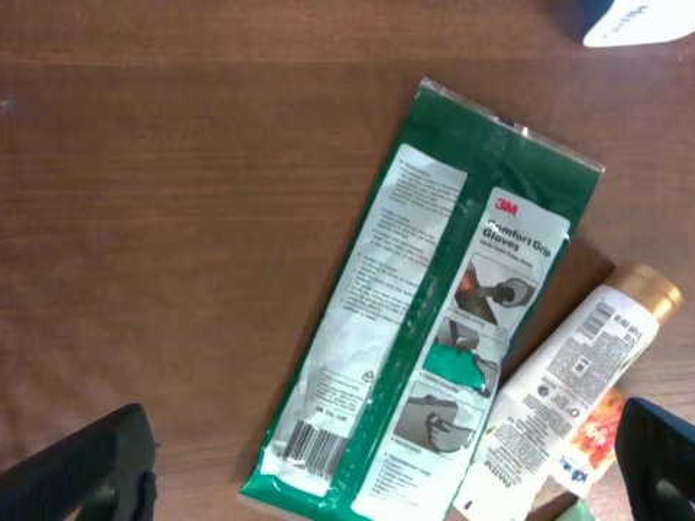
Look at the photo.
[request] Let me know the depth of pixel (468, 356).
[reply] 0.309 m
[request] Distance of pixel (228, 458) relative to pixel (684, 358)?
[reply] 0.354 m
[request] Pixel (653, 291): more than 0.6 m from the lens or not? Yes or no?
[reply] no
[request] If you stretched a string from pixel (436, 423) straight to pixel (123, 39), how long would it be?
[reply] 0.321 m
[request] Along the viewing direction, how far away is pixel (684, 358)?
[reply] 0.350 m
